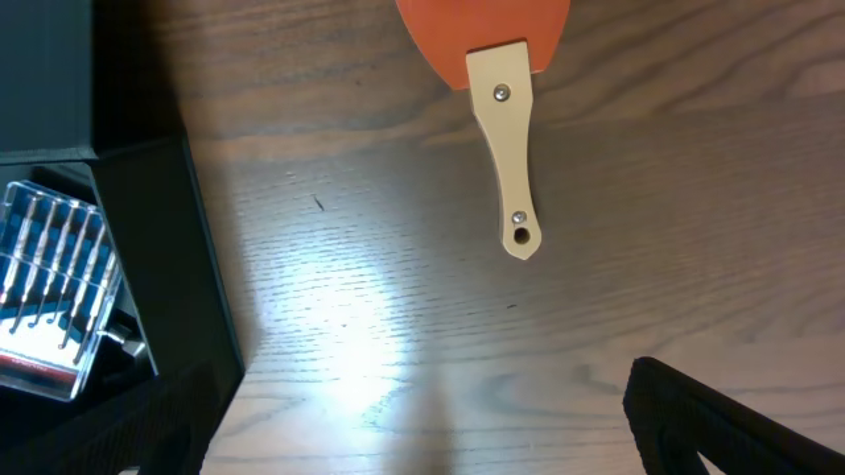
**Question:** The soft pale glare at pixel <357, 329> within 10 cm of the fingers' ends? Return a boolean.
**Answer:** false

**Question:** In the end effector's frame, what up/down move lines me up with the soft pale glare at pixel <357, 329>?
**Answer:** down: 11.8 cm

